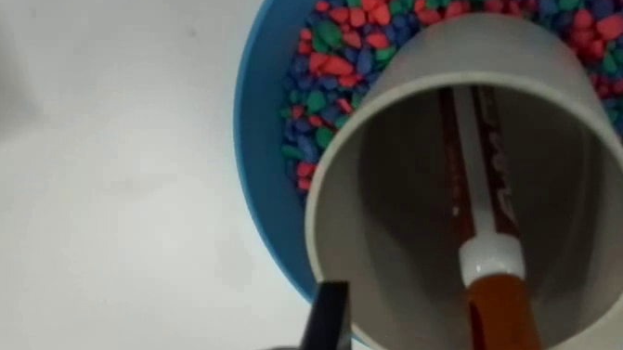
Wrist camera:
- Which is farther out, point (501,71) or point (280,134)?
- Point (280,134).
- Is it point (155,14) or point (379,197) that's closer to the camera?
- Point (379,197).
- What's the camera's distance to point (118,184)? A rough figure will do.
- Approx. 342 mm.
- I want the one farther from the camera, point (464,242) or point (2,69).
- Point (2,69).
